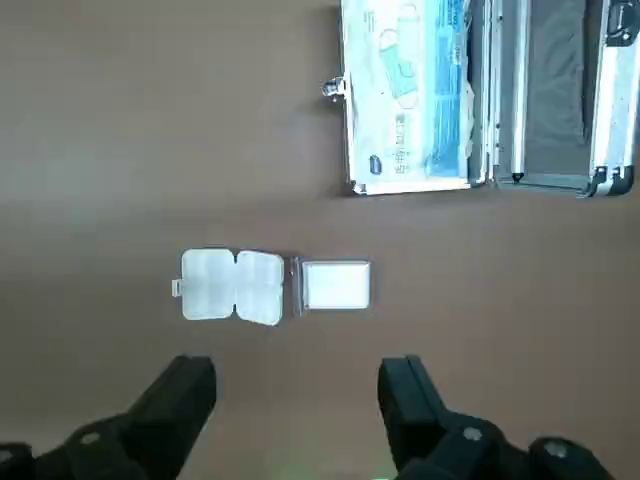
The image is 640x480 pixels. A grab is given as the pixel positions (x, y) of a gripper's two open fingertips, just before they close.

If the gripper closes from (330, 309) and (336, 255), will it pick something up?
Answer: Yes

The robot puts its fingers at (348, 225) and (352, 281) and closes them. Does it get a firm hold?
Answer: No

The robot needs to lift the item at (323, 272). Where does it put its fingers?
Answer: [[334, 254], [334, 309]]

